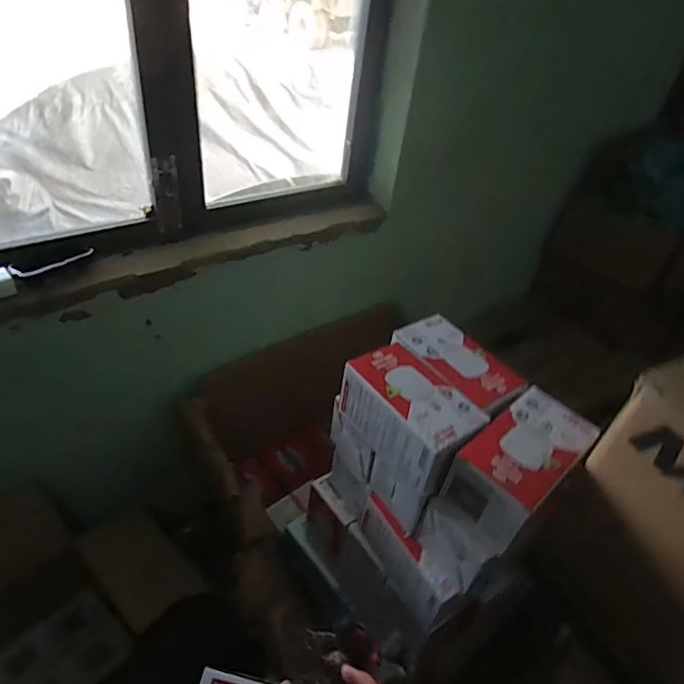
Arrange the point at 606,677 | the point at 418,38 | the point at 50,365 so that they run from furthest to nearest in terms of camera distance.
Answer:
the point at 418,38 → the point at 50,365 → the point at 606,677

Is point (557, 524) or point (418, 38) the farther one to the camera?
point (418, 38)

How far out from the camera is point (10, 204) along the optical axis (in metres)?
2.080

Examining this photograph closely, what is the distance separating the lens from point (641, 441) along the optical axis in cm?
42.8

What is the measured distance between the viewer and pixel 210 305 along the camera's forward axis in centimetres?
90.4

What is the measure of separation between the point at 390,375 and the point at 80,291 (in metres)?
0.509

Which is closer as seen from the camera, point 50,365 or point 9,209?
point 50,365

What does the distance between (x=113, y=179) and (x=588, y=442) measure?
257.3 cm

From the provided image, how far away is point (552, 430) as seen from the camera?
515mm

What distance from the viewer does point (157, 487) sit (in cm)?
94.6

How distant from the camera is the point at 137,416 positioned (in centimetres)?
90.3

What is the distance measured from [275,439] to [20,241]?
2.125 feet

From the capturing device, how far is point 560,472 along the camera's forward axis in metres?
0.474

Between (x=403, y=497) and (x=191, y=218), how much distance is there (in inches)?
24.51

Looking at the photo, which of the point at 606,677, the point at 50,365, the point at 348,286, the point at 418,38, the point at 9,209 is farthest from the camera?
the point at 9,209

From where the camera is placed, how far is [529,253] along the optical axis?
1470 mm

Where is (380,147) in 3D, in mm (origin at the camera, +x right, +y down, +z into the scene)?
(80, -407, 1025)

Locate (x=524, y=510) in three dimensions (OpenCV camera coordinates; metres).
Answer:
(0.164, 0.151, 0.441)

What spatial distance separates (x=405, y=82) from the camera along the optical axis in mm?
916

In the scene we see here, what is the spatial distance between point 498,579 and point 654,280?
1.182m

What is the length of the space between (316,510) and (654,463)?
0.470 m

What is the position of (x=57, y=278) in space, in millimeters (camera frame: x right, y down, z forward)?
(-425, -95, 732)

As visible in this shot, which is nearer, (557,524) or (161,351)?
(557,524)
